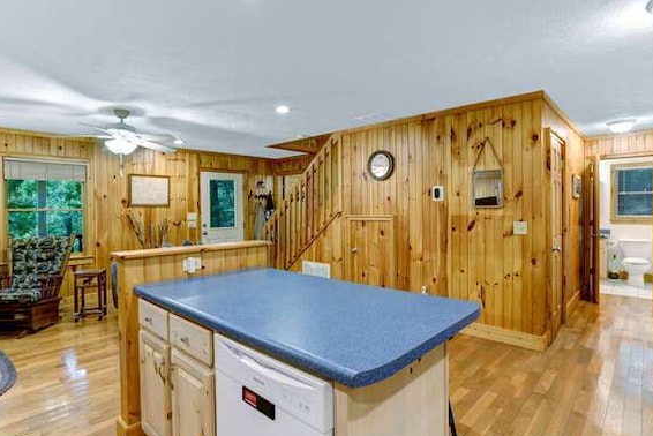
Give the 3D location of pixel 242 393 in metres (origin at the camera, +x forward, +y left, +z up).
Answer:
(1.39, 0.31, -0.66)

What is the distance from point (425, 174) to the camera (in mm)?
4289

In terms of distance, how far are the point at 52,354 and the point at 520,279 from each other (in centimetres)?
457

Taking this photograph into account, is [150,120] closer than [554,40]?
No

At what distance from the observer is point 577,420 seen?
239cm

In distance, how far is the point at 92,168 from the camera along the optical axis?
563 centimetres

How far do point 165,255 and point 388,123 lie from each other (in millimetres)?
3194

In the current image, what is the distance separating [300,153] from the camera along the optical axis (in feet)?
24.5

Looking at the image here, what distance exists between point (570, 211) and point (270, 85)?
3826mm

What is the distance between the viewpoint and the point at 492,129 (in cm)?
377

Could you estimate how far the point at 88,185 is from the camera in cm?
560

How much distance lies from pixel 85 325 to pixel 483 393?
14.3 ft

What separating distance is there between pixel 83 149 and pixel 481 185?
5536 millimetres

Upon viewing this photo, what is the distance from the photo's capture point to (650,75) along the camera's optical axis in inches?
117

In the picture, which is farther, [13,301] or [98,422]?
[13,301]

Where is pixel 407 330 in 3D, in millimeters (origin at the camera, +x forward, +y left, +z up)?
(1385, -304, -420)

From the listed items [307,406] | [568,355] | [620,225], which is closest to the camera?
[307,406]

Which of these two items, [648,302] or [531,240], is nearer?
[531,240]

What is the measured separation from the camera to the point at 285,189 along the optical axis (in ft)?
26.4

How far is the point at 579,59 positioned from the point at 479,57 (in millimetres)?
728

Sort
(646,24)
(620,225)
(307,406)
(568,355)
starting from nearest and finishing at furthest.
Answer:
(307,406)
(646,24)
(568,355)
(620,225)

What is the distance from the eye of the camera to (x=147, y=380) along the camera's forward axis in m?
2.05

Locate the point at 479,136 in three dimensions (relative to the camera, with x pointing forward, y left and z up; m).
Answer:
(3.86, -1.59, 0.85)
